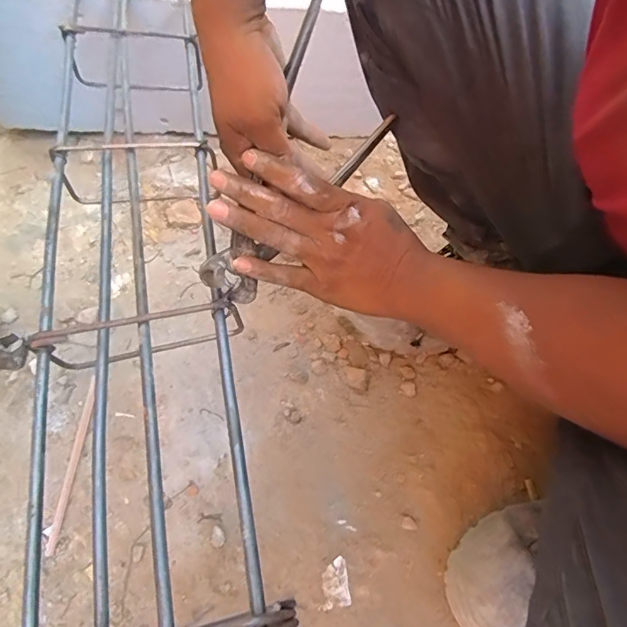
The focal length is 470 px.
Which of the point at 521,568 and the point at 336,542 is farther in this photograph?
the point at 336,542

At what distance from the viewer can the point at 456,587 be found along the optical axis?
1.337 feet

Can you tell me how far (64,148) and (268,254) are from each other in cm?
22.9

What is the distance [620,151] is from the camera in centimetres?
23.9

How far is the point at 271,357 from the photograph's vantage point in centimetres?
57.3

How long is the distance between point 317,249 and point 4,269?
0.486 meters

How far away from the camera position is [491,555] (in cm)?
41.3

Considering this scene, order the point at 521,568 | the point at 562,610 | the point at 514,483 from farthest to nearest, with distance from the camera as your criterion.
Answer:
the point at 514,483
the point at 521,568
the point at 562,610

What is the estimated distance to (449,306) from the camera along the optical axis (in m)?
0.277

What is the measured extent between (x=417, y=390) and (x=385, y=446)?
0.082m

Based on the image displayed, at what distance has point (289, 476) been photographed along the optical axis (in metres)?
0.494

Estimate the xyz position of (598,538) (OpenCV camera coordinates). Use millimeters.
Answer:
(107, 85, 178)

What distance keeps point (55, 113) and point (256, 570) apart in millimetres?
744

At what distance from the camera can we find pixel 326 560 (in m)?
0.451

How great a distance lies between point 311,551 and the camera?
0.454 meters

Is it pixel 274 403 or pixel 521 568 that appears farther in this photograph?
pixel 274 403

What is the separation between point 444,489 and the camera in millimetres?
498

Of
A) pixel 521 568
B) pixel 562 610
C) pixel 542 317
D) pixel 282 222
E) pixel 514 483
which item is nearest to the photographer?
pixel 562 610

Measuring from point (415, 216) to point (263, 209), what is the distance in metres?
0.462

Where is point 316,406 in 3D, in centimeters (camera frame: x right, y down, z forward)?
(0.3, 10.7, 54.1)

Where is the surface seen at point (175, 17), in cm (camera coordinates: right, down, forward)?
(-18.4, -39.5, 63.4)

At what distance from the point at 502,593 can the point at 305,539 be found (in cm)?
17.8

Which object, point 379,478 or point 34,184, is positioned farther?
point 34,184
